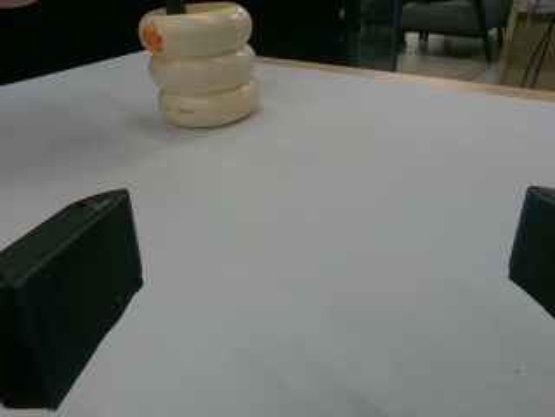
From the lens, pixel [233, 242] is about 22.3 centimeters away.
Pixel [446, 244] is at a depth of 20.1 centimeters.
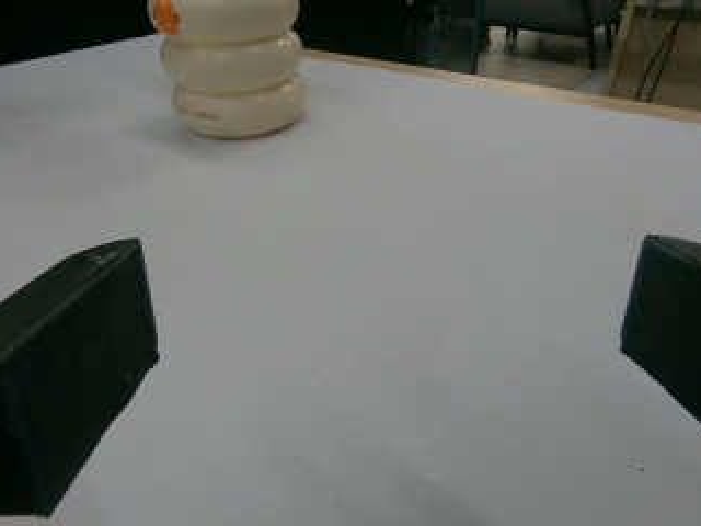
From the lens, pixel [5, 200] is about 29.2 centimeters away.
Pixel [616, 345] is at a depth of 17.8 centimeters.
